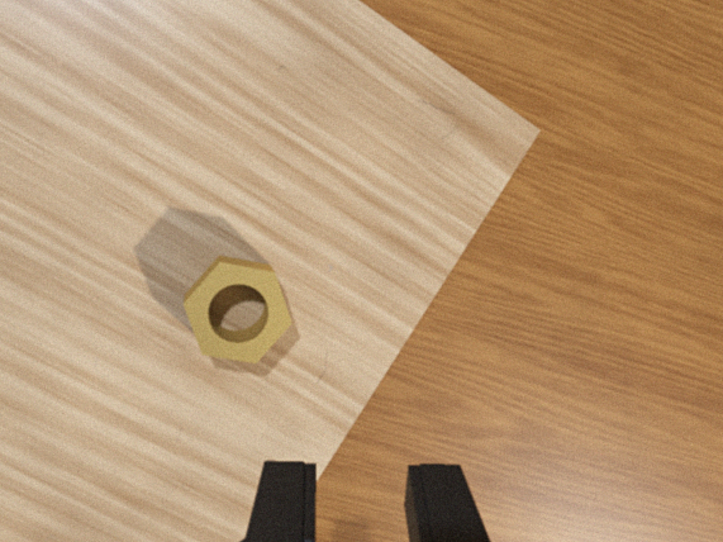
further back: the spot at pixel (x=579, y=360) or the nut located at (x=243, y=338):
the spot at pixel (x=579, y=360)
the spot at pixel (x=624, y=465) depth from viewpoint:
0.285 metres
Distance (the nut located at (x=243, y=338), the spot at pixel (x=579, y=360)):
0.135 metres
